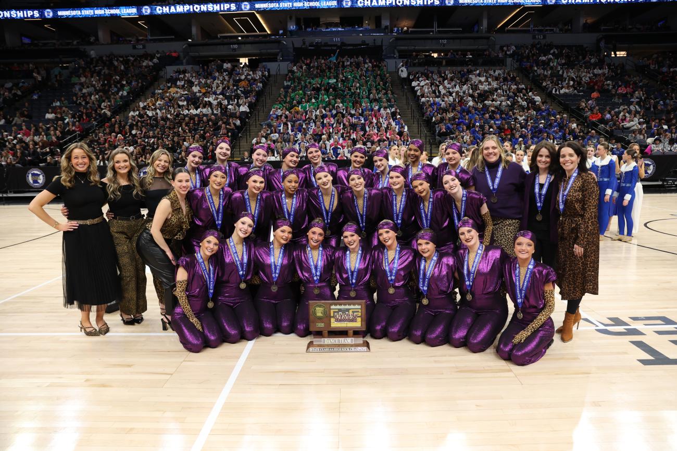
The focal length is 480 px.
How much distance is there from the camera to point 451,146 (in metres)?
5.30

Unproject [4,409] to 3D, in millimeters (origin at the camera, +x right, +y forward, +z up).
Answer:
(-2332, 3332, -1285)

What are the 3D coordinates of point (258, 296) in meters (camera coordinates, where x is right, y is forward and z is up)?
(-0.78, 4.60, -0.68)

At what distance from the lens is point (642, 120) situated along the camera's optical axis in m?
17.6

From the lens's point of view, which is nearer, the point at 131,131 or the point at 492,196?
the point at 492,196

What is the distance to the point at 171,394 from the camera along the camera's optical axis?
348 cm

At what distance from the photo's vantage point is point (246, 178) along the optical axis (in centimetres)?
548

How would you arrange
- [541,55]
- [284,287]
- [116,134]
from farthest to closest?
1. [541,55]
2. [116,134]
3. [284,287]

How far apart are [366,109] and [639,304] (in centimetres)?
1391

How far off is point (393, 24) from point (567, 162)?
29.0 m

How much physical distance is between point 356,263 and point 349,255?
0.36 feet

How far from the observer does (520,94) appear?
19.5 metres

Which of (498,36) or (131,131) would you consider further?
(498,36)

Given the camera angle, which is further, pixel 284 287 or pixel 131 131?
pixel 131 131

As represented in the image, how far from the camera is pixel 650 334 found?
441 centimetres

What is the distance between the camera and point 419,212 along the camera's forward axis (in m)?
4.64

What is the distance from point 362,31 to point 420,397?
27.1 m

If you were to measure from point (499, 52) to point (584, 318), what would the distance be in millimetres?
23823

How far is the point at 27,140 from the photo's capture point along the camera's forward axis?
57.8ft

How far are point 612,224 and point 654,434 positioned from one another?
804 centimetres

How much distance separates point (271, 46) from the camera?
27062 millimetres

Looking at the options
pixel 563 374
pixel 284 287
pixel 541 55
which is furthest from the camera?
pixel 541 55

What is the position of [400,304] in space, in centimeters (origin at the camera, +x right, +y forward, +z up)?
(57, 438, -72)
